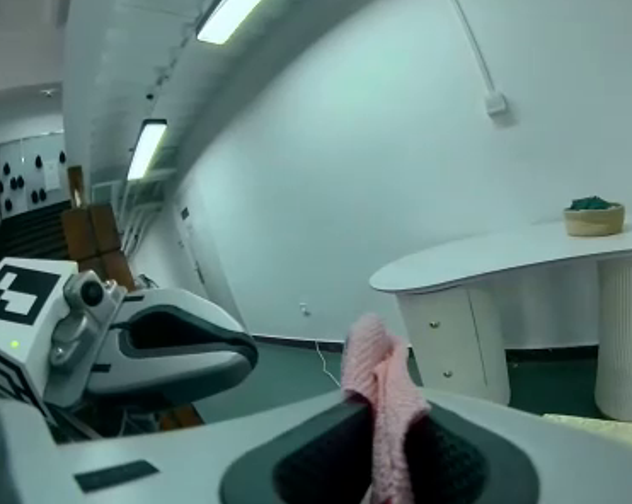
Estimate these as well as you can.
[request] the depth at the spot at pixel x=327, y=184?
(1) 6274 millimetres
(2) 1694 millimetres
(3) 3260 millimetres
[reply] (2) 1694 millimetres
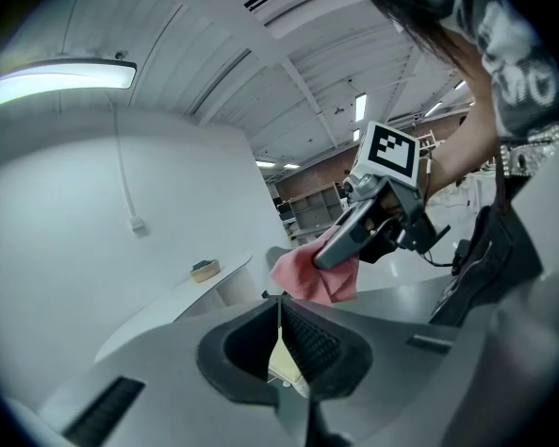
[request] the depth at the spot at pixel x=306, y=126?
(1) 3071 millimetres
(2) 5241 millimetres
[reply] (1) 3071 millimetres
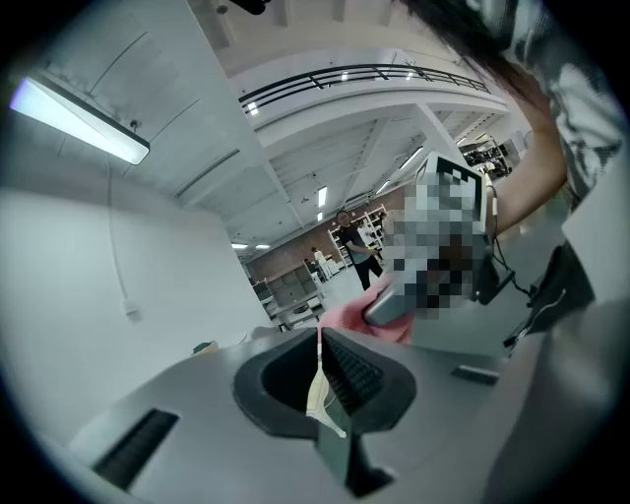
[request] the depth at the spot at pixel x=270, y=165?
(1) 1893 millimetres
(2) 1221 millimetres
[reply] (1) 1893 millimetres
